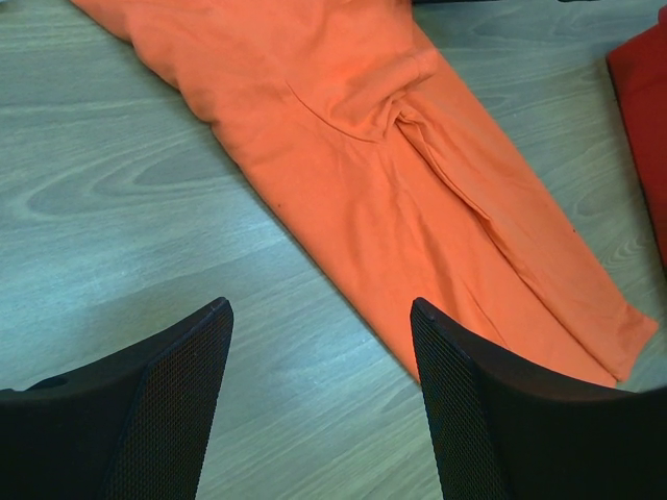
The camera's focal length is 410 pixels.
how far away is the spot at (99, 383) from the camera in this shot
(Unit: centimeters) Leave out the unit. 7.3
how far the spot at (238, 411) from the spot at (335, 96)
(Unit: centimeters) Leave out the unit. 23.8
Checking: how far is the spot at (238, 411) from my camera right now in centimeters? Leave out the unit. 26.8
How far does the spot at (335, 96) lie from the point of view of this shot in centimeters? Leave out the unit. 31.2
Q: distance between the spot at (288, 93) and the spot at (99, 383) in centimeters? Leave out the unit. 25.9
